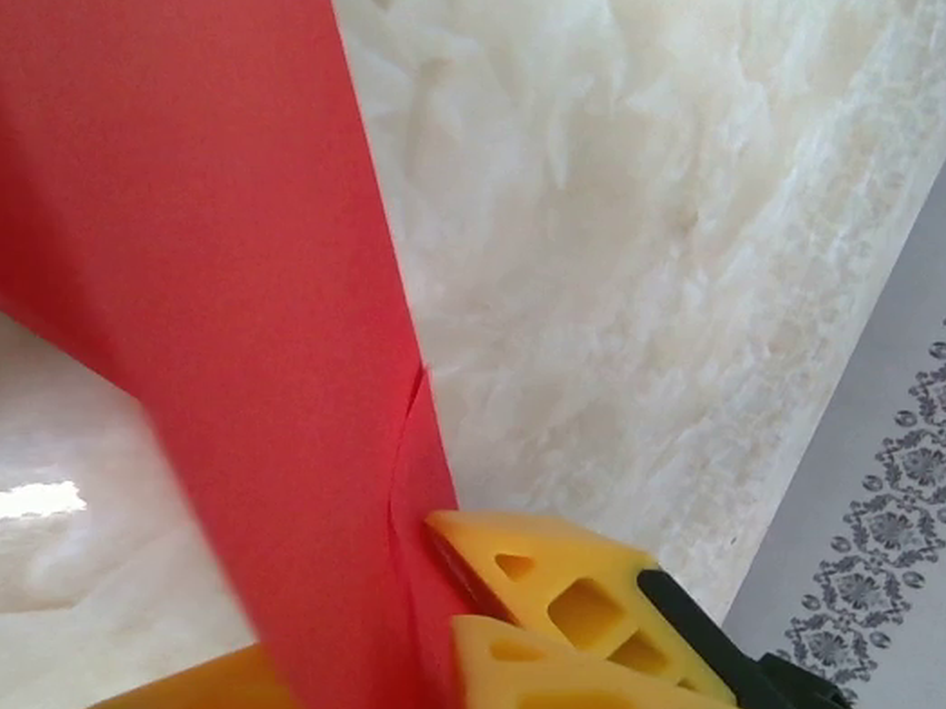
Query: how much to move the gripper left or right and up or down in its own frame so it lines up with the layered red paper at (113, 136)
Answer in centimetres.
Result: Shift 3.7 cm to the left and 6.2 cm up.
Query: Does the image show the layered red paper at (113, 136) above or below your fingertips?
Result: The layered red paper at (113, 136) appears above the fingertips in the image.
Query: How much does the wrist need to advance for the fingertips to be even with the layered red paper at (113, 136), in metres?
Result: 0.021 m more.
